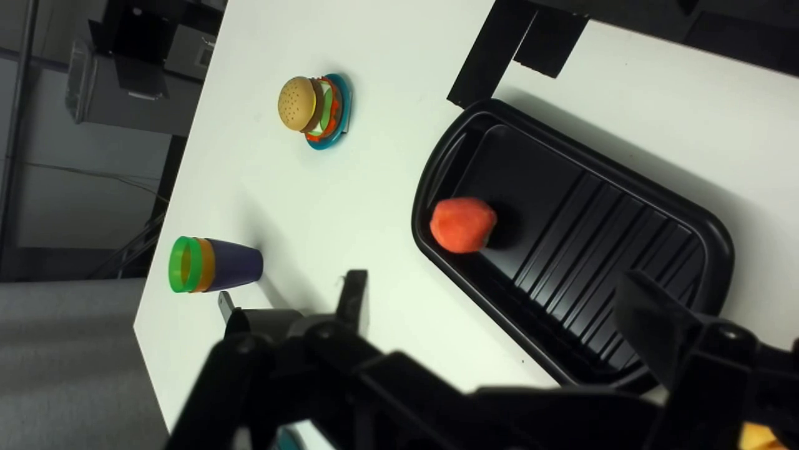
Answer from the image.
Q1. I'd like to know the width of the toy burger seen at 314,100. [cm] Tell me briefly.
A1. Best guess: 8.9 centimeters.

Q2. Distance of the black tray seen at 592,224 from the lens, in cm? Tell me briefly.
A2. Estimated at 35.6 centimeters.

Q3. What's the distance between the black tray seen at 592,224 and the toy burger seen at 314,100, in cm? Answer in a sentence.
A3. I'd say 36.0 centimeters.

